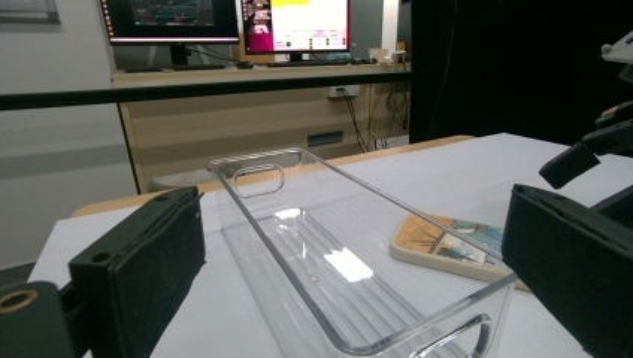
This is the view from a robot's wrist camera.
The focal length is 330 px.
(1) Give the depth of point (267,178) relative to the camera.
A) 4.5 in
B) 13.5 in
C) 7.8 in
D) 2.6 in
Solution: B
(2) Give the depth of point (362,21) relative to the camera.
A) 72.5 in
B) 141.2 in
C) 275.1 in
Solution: B
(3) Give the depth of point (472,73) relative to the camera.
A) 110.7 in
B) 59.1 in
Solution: B
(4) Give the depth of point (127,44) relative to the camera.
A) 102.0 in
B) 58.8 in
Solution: B
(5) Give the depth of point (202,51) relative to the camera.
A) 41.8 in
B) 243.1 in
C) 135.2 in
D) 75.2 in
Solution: D
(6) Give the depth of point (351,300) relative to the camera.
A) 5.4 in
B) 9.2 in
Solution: B
